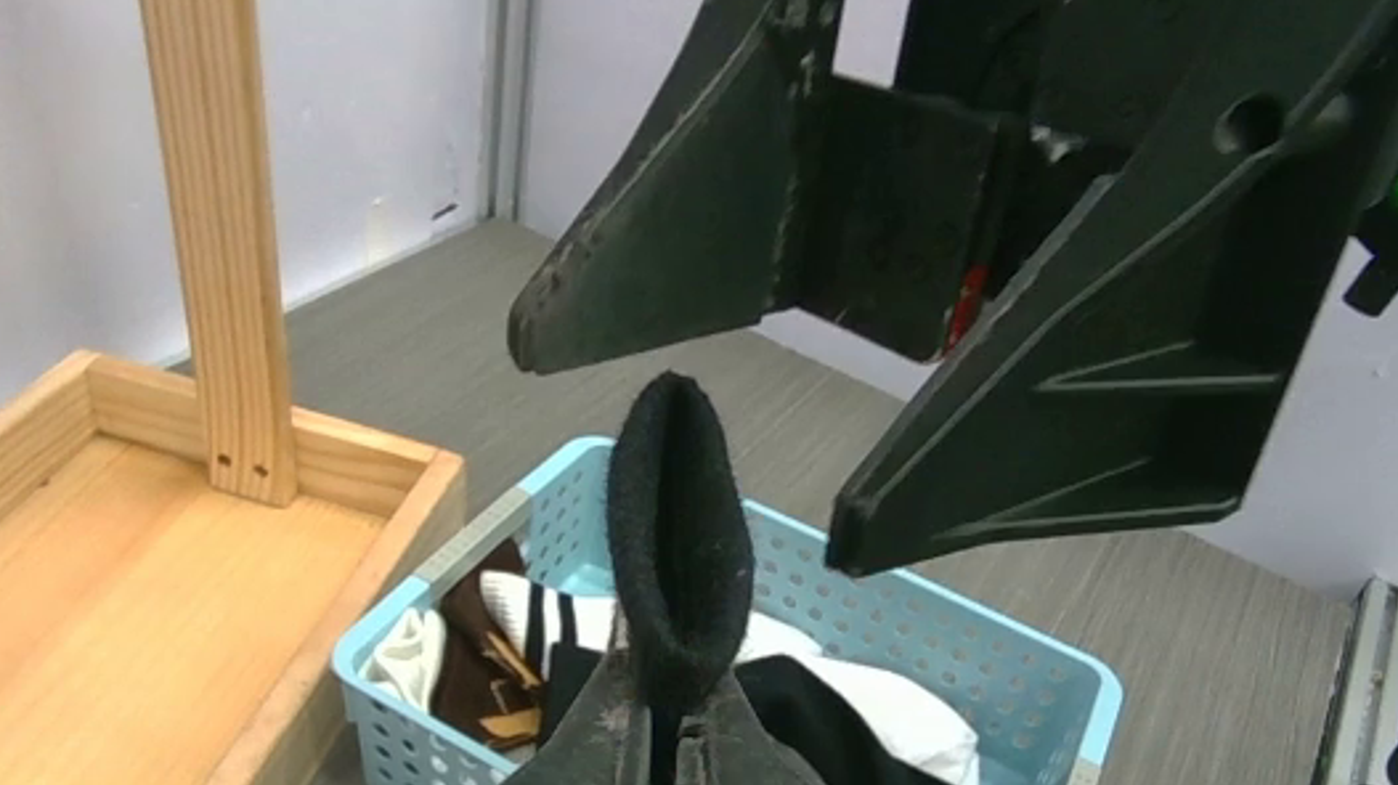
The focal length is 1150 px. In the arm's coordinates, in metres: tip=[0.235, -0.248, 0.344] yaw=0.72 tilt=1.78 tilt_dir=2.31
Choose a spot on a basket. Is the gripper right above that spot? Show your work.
Basket: pixel (1033, 693)
Where the gripper would land: (659, 680)
Error right in the picture ~ 0.210 m
Error up in the picture ~ 0.280 m
Picture right, in the arm's axes = (cos(yaw), sin(yaw)) = (cos(0.72), sin(0.72)) = (0.752, 0.659)
Picture up, in the arm's axes = (-sin(yaw), cos(yaw)) = (-0.659, 0.752)
Move = error right * picture right + error up * picture up = 0.210 * (0.752, 0.659) + 0.280 * (-0.659, 0.752) = (-0.027, 0.349) m
Target = tip + move = (0.235, -0.248) + (-0.027, 0.349) = (0.208, 0.101) m
Distance to move = sqrt((-0.027)**2 + 0.349**2) = 0.350 m
Lined up (within 0.02 m)? 0.350 >= 0.02, so no
